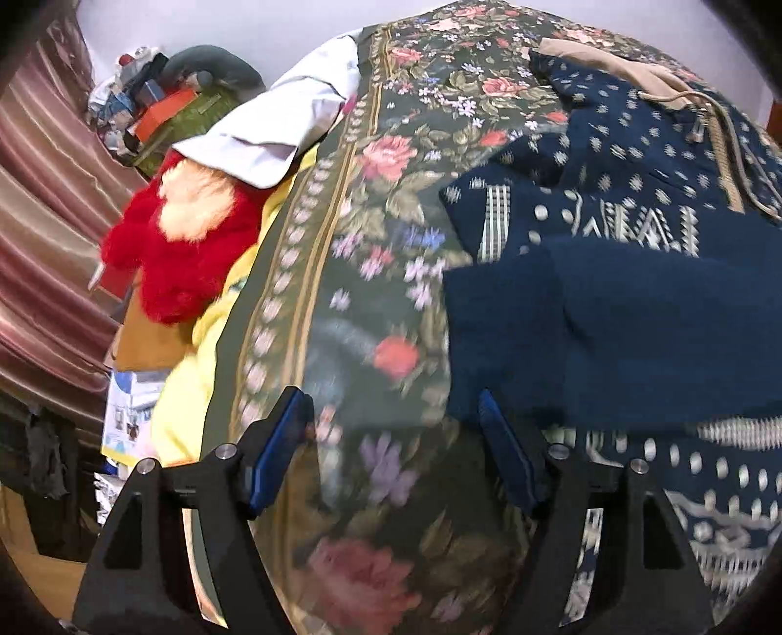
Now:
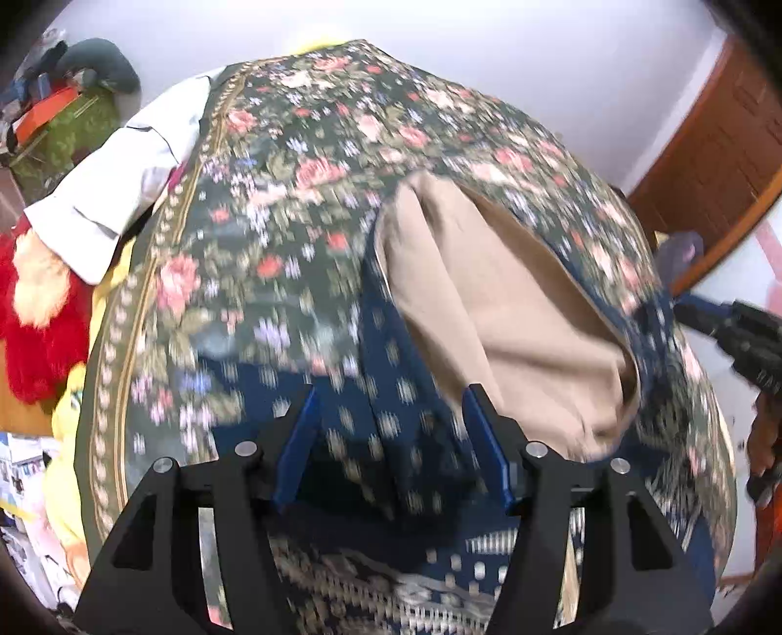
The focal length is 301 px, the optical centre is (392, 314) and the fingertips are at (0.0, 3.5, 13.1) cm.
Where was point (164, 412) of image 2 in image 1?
[381, 267]
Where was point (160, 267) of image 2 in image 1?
[361, 149]
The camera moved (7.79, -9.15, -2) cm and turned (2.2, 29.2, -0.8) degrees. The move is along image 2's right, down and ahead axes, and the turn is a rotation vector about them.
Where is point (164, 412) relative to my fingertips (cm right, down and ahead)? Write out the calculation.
Same point in image 1: (381, 267)
Lens distortion: too large to triangulate
Estimated depth ≈ 16.1 cm
Right of the camera ≈ -16.3 cm
Down from the camera ≈ 7.0 cm
From the fingertips = (right, down, depth) - fingertips = (-16.3, 7.0, 16.1) - (0.0, 3.5, 13.1) = (-16.3, 3.5, 3.0) cm
Would closing now pinch that exact spot? no
